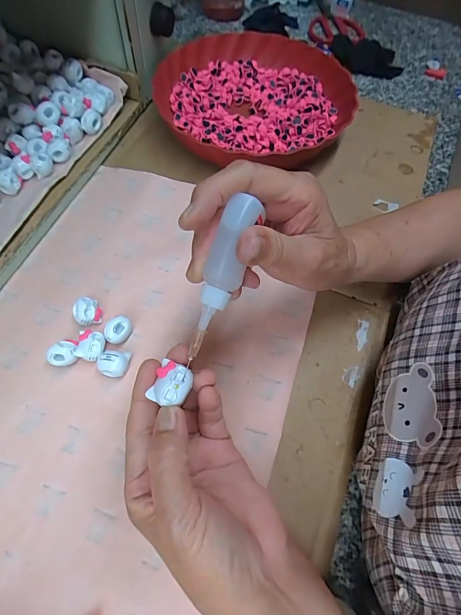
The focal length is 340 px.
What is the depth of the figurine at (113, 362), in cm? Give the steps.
Edge pixels: (96, 362), (130, 362)
Real size: about 2.9 cm
Size in the image = 130 - 96 = 34 px
Depth = focal length * real size / size in the image = 340 * 2.9 / 34 = 29.0 cm
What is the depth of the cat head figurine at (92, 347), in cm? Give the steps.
Edge pixels: (94, 331), (87, 361)
Real size: about 2.7 cm
Size in the image = sqrt((94 - 87)^2 + (361 - 331)^2) = 31 px
Depth = focal length * real size / size in the image = 340 * 2.7 / 31 = 29.6 cm
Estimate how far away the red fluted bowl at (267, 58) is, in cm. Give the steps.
Edge pixels: (153, 97), (358, 101)
Real size: about 26.2 cm
Size in the image = sqrt((358 - 153)^2 + (101 - 97)^2) = 205 px
Depth = focal length * real size / size in the image = 340 * 26.2 / 205 = 43.5 cm
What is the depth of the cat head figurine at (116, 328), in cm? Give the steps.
Edge pixels: (118, 315), (118, 345)
Real size: about 2.6 cm
Size in the image = 345 - 315 = 30 px
Depth = focal length * real size / size in the image = 340 * 2.6 / 30 = 29.5 cm
